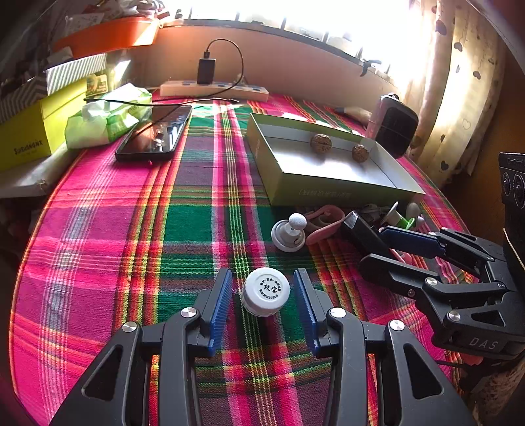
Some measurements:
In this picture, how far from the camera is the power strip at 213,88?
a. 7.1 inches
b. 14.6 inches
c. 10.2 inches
b
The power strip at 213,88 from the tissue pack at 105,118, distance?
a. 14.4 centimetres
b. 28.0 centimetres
b
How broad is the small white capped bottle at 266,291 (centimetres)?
2.6 centimetres.
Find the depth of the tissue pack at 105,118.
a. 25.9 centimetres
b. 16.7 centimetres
b
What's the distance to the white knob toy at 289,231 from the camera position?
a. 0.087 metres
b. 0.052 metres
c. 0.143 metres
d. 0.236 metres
c
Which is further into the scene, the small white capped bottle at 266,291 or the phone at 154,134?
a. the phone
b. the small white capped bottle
a
